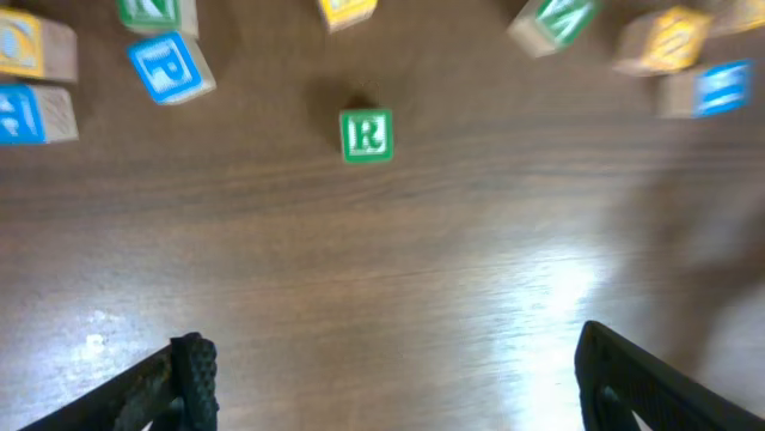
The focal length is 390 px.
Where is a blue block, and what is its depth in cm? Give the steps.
Pixel: (723, 83)
Edges: (719, 66), (728, 110)
Apparent size = √((728 − 719)² + (110 − 66)²) = 45 px
True size ≈ 3.2 cm
Distance = focal length × true size ÷ apparent size = 390 × 3.2 ÷ 45 = 27.7 cm
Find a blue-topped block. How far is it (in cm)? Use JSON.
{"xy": [165, 58], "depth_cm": 21.3}
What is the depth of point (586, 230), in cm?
31.5
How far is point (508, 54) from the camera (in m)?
0.27
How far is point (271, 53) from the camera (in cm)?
24.7
